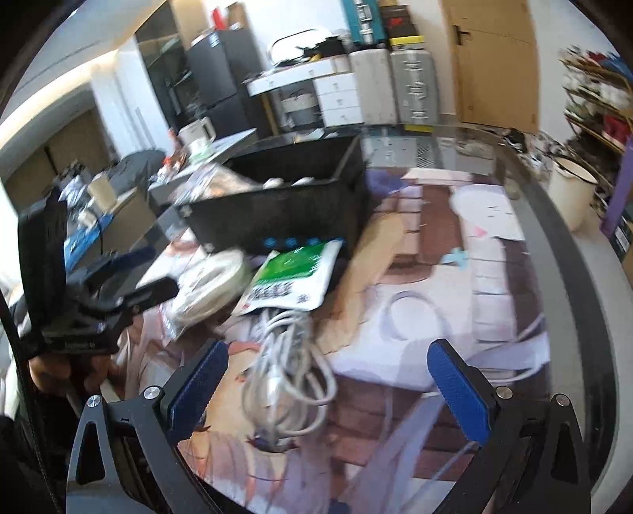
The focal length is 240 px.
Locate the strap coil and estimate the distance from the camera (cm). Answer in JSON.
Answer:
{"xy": [210, 285], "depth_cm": 18.4}

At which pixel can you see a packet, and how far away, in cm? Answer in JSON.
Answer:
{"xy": [293, 273], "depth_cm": 17.4}

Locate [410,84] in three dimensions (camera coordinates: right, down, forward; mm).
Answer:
(619, -1437, 1340)

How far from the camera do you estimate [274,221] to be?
19.6 cm

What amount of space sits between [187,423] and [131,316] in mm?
108

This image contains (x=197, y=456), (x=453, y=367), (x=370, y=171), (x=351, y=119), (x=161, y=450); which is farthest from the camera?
(x=351, y=119)

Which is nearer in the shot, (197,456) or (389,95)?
(197,456)

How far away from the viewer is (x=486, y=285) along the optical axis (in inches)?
6.24

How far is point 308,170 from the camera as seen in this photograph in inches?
10.86

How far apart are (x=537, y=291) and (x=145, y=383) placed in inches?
13.51

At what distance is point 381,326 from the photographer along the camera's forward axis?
0.159 metres

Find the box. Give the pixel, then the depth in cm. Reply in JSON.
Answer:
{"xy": [277, 214], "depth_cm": 18.9}

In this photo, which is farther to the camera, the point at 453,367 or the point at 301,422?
the point at 301,422

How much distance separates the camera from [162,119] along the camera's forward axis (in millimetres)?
2063

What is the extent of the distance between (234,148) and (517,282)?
4.599ft

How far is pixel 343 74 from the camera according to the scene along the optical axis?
1.457 metres

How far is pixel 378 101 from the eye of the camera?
1.556 meters

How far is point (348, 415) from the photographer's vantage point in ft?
0.403

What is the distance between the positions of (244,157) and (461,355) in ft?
1.029

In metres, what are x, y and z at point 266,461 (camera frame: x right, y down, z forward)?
(-0.037, 0.111, 0.109)
